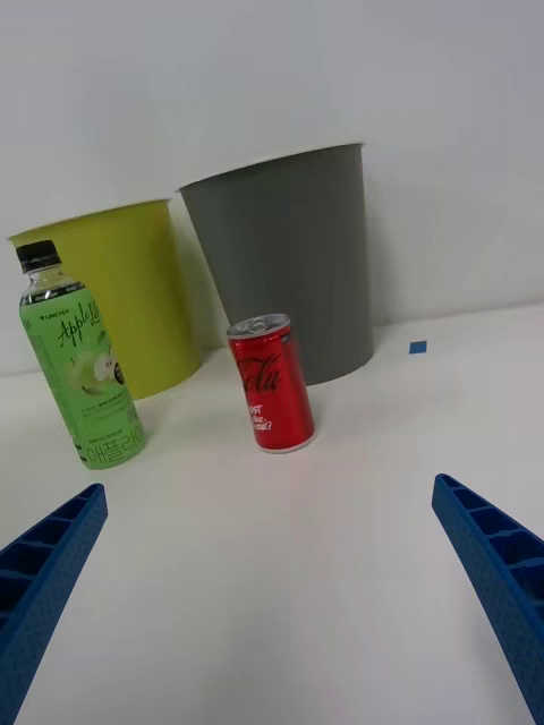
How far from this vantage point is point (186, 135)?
1.921 ft

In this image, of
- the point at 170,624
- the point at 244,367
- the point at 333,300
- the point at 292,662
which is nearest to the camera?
the point at 292,662

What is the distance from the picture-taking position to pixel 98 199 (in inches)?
25.63

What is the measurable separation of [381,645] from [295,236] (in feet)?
1.101

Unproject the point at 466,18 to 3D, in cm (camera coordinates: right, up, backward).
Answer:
(20.9, 36.9, -47.1)

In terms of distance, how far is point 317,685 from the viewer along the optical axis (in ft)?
0.617

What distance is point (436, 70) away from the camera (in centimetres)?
49.5

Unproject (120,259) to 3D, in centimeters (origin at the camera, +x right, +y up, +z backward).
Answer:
(-17.3, 12.0, -51.3)

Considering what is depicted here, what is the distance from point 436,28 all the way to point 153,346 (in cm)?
48.2

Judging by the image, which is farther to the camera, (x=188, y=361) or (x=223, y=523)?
(x=188, y=361)

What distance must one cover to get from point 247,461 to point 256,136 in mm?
421

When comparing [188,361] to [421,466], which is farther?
[188,361]

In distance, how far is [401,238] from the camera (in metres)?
0.576

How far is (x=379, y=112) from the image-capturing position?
52.4 cm

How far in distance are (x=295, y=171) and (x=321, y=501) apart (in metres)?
0.283

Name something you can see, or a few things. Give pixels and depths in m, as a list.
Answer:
- red can (270,386): 0.345 m

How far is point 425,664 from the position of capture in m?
0.186

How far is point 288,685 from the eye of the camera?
0.191 metres
